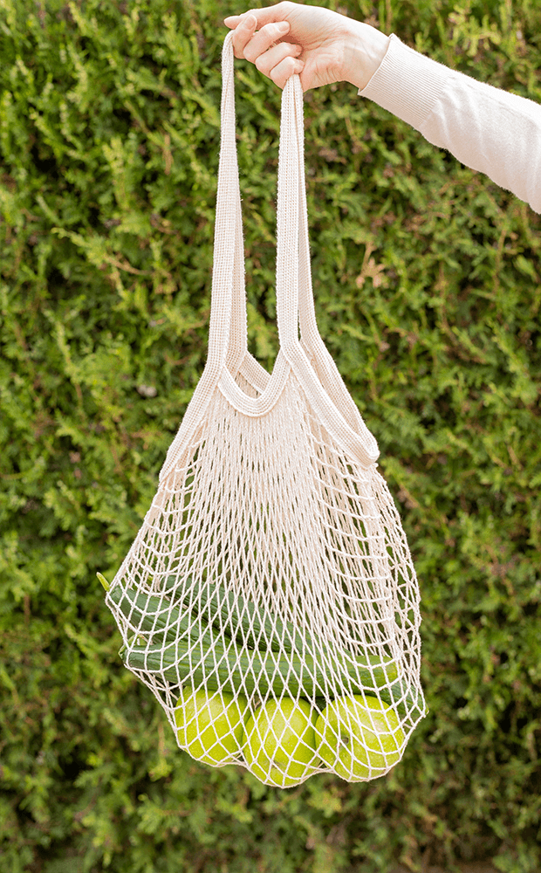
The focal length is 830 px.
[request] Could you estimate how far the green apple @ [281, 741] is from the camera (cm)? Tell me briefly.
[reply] About 69.6 cm.
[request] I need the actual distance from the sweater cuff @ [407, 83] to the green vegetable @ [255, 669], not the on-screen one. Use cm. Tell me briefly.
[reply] roughly 55.3 cm
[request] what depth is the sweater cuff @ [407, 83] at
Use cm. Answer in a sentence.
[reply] The depth is 76.8 cm.
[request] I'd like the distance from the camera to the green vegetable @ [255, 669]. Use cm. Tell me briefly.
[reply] About 72.7 cm from the camera.
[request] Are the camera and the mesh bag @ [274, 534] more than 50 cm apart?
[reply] yes
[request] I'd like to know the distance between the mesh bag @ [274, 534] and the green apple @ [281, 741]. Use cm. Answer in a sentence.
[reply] That's roughly 18.2 cm.
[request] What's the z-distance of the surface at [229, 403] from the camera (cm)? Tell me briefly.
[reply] About 76.8 cm.
